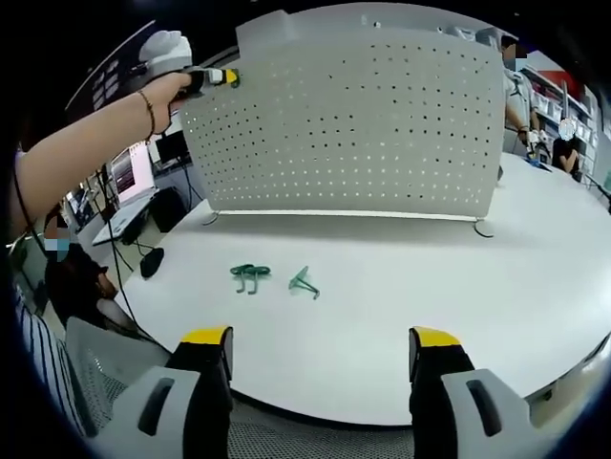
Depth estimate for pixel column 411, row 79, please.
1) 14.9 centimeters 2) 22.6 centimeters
2) 22.6 centimeters
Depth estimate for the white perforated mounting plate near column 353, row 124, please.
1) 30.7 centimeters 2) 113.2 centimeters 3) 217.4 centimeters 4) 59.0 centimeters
1) 30.7 centimeters
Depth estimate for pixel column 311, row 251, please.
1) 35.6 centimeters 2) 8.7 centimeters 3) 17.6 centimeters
1) 35.6 centimeters
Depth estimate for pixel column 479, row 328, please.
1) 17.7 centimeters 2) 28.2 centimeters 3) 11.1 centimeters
1) 17.7 centimeters
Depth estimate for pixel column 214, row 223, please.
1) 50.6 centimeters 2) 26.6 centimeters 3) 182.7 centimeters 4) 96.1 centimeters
1) 50.6 centimeters
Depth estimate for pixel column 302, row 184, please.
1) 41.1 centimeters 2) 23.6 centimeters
1) 41.1 centimeters
